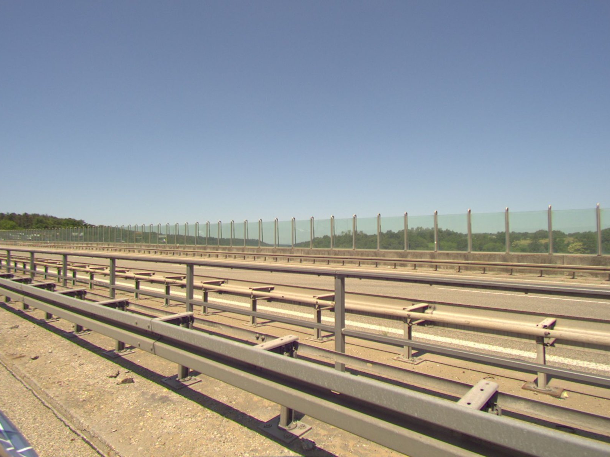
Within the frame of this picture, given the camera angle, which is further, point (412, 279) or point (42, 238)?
point (42, 238)

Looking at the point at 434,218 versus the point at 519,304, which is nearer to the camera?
the point at 519,304

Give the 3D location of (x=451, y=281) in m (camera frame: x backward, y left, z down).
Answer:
(-17.07, -6.51, 2.29)

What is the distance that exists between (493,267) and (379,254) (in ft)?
24.5

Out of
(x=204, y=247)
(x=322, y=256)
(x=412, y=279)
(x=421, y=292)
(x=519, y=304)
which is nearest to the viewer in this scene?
(x=519, y=304)

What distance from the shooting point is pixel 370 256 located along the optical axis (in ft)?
87.2

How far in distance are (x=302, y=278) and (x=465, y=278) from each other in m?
8.11

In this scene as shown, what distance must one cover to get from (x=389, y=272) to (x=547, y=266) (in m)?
7.91

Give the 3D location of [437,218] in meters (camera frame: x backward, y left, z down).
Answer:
(-23.95, -8.25, -0.63)

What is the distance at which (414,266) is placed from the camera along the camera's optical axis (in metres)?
24.6

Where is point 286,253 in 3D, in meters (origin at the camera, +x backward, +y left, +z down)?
(-31.77, 1.56, 2.07)

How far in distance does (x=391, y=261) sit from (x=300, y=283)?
11.2 m

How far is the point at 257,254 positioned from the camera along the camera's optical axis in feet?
111

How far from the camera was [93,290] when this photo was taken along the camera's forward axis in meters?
10.2

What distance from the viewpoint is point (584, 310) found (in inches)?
357

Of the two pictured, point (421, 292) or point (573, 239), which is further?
point (573, 239)

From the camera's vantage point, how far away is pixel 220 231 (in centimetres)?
3809

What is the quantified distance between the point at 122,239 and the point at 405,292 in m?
49.2

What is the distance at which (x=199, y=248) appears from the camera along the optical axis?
39727 mm

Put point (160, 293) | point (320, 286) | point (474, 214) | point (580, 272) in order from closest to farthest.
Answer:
1. point (160, 293)
2. point (320, 286)
3. point (580, 272)
4. point (474, 214)

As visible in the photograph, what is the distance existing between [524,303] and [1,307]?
12.3m

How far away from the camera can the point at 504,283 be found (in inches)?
654

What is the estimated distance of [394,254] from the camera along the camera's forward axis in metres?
25.5
